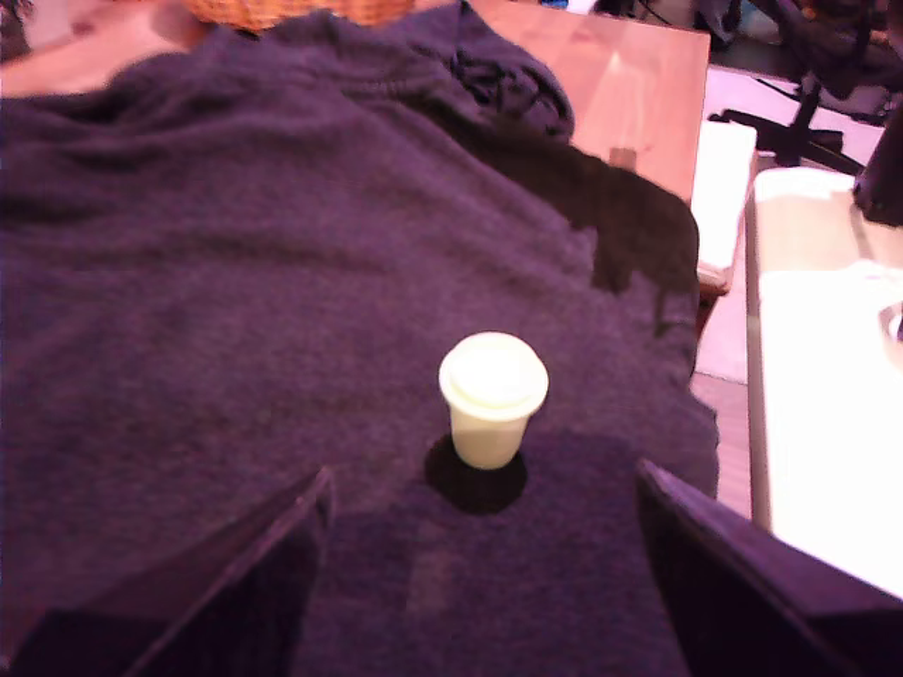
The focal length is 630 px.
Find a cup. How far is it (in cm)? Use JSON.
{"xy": [494, 380], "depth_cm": 21.0}
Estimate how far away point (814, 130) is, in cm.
222.0
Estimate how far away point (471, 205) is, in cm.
34.5
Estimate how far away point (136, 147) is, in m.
0.334
